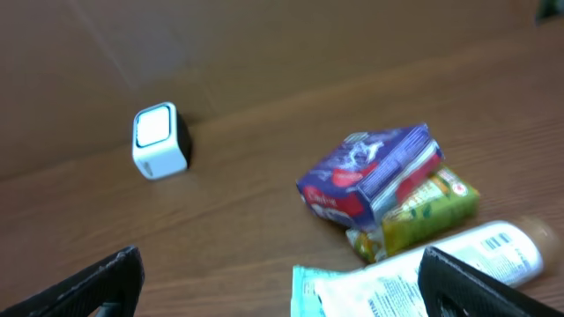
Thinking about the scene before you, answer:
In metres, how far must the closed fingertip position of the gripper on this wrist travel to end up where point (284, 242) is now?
0.282

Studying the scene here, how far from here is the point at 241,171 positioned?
494 mm

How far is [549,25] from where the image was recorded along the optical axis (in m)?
0.534

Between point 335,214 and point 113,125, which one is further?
point 113,125

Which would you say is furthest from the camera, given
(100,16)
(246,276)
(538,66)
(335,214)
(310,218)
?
(100,16)

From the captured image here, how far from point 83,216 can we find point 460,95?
703 millimetres

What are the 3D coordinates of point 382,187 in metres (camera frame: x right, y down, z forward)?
(0.098, 0.028, 0.271)

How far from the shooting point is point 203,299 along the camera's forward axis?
34.1 cm

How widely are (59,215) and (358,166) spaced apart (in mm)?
586

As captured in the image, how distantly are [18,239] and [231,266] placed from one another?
1.554ft

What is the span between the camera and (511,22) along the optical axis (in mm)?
535

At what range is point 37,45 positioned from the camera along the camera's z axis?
545 mm

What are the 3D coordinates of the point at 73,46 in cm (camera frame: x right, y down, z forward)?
(-39.8, -21.5, 54.8)

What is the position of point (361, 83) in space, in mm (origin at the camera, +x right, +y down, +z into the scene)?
(168, -151, 581)

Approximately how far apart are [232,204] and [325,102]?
0.276 meters

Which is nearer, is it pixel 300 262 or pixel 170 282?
pixel 300 262

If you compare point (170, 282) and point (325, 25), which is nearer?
point (170, 282)

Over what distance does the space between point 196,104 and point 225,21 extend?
193mm

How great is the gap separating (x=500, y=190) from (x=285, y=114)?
0.372 m

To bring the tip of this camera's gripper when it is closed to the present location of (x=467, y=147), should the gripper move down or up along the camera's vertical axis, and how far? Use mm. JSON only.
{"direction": "up", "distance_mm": 48}

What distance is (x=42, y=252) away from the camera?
49.1 cm

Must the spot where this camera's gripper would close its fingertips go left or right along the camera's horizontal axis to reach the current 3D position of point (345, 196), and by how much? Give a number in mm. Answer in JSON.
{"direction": "right", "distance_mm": 64}

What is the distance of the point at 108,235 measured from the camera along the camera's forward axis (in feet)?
1.551

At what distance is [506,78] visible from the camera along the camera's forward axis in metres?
0.465

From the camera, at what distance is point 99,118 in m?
0.654

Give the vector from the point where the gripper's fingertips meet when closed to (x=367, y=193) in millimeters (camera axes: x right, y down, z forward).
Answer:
(82, -1, 170)

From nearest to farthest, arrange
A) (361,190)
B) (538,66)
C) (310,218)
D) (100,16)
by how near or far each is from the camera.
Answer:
(361,190)
(310,218)
(538,66)
(100,16)
